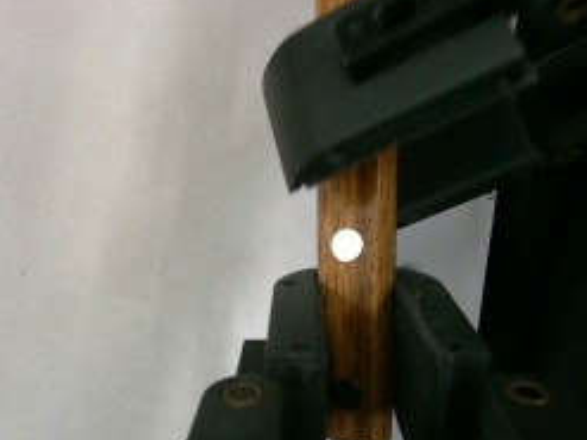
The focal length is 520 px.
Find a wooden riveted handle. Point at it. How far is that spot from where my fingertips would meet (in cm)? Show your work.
Where the fingertips would meet: pixel (354, 310), depth ≈ 11.4 cm
Wooden riveted handle: pixel (357, 191), depth ≈ 8.5 cm
Ahead = object depth − fingertip depth = 8.5 − 11.4 = -2.9 cm
Right of the fingertips ≈ -0.2 cm
Down from the fingertips ≈ -2.1 cm
Total distance = √(ahead² + right² + down²) = √((-2.9)² + (-0.2)² + (-2.1)²) = 3.6 cm
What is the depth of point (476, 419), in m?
0.070
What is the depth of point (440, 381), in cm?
6.8
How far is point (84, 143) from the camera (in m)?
0.157
